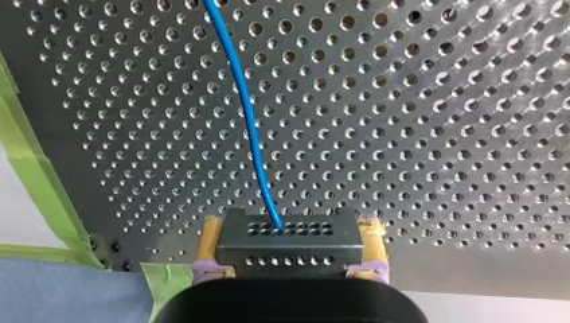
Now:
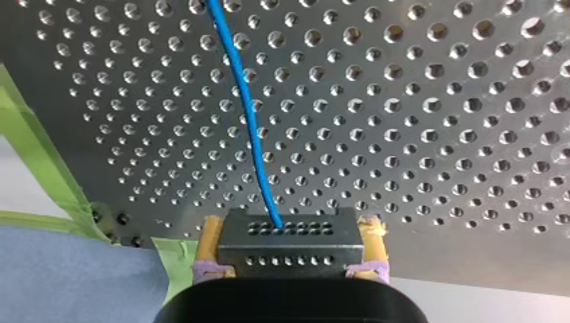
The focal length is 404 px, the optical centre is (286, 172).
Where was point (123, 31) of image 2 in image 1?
[129, 102]
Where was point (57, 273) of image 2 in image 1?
[49, 300]
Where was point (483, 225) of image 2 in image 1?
[401, 240]
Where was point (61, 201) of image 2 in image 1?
[61, 233]
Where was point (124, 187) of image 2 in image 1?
[120, 219]
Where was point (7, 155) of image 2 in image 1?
[18, 195]
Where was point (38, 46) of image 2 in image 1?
[59, 111]
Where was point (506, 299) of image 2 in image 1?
[427, 299]
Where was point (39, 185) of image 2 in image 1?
[43, 219]
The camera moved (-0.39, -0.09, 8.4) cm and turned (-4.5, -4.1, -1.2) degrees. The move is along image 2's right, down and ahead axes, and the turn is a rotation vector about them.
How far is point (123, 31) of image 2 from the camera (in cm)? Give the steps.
Same point in image 1: (129, 102)
Lens distortion: small
Corrected for the turn = (129, 102) rotated by (4.5, 4.1, 1.2) degrees = (161, 68)
Disparity in x = 161 - 123 = 38 px
Pixels from centre = 161 - 286 = -125 px
Depth = (focal length * move right - pixels from centre * move ahead) / disparity = (404 * (-0.39) - (-125) * 8.4) / 38 = (-157.56 - (-1050)) / 38 = 892.44 / 38 = 23.5 cm
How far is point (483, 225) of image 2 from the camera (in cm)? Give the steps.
Same point in image 1: (401, 240)
Lens distortion: small
Corrected for the turn = (401, 240) rotated by (4.5, 4.1, 1.2) degrees = (430, 212)
Disparity in x = 430 - 483 = -53 px
Pixels from centre = 430 - 286 = 144 px
Depth = (focal length * move right - pixels from centre * move ahead) / disparity = (404 * (-0.39) - 144 * 8.4) / (-53) = (-157.56 - 1209.6) / (-53) = -1367.16 / (-53) = 25.8 cm
